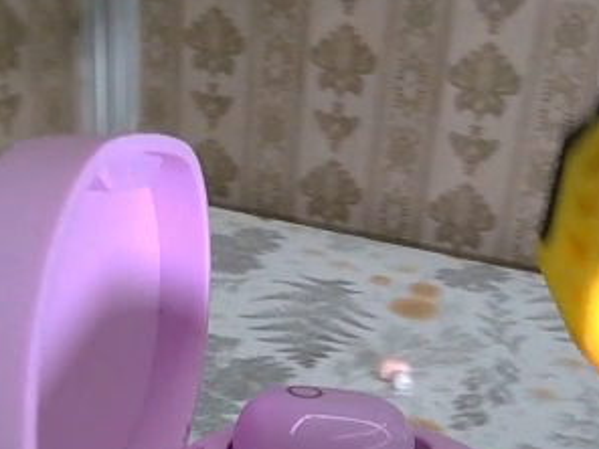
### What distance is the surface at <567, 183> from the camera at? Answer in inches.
It's roughly 8.0 inches from the lens.

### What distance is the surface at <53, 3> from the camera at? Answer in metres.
Somewhere near 0.799 metres.

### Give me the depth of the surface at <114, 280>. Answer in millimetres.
About 86 millimetres from the camera.

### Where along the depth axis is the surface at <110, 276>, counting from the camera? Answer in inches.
The surface at <110, 276> sits about 3.3 inches away.

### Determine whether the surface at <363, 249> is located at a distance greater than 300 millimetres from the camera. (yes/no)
yes

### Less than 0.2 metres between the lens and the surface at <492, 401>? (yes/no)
no

